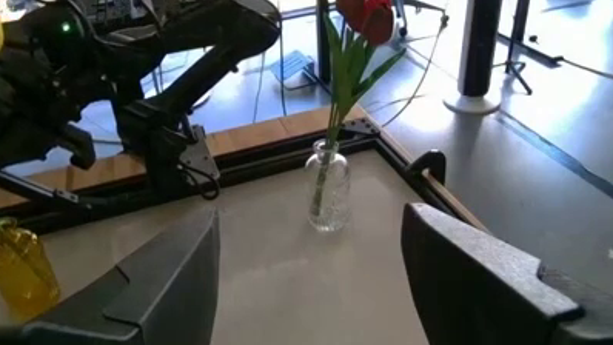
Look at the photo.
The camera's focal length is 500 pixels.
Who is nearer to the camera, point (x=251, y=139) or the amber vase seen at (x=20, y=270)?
The amber vase seen at (x=20, y=270) is closer.

